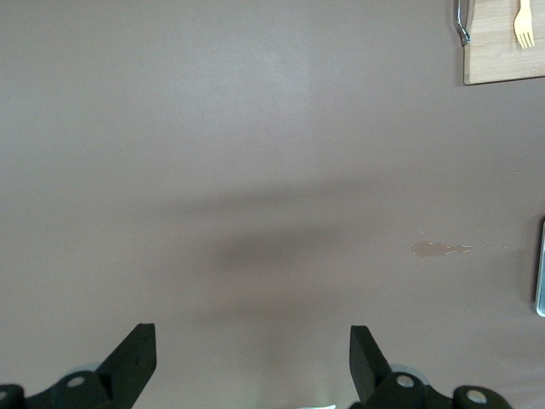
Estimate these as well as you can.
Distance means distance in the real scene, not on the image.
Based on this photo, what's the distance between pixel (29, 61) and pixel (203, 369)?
23.8 in
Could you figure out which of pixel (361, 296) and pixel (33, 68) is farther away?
pixel (361, 296)
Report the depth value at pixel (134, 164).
21.3 in
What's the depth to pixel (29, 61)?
19.6 in
